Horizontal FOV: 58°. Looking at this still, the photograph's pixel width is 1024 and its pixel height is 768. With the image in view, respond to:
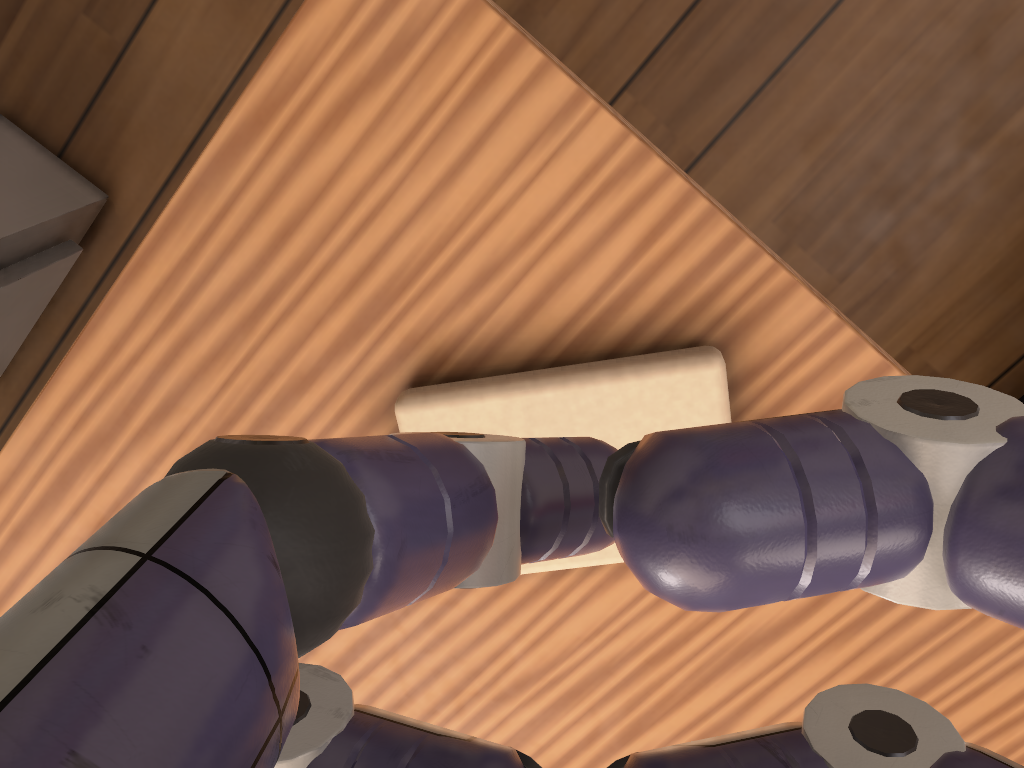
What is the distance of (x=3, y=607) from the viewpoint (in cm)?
59.1

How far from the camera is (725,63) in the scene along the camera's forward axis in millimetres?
1134

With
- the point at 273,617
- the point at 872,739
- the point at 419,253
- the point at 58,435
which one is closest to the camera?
the point at 273,617

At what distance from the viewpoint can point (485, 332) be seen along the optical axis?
0.501 meters

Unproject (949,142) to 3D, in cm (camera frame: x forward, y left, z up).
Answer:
(115.2, -55.0, 30.4)

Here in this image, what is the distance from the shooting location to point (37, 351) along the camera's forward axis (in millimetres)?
1337

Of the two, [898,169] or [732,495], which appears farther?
[898,169]

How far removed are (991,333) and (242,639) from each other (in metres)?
1.337

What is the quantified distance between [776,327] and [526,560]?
13.75 inches

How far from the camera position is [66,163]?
1231 millimetres

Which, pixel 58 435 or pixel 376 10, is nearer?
pixel 376 10

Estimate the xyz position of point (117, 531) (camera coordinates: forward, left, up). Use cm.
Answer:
(9.7, 4.2, -1.6)

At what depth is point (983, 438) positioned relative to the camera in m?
0.120

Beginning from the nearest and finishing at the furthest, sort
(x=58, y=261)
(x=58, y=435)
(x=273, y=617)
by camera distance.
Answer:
(x=273, y=617)
(x=58, y=435)
(x=58, y=261)

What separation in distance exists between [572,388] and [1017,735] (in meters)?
0.375

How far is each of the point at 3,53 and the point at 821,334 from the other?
1.148m

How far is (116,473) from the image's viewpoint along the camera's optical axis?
1.800 feet

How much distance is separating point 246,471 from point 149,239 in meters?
0.424

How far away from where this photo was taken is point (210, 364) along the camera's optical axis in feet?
1.701

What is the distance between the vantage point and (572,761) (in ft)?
1.999

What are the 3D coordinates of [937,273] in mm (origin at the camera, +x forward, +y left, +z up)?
(1214, -564, 147)

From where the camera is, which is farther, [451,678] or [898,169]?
[898,169]

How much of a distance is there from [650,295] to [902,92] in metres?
0.827
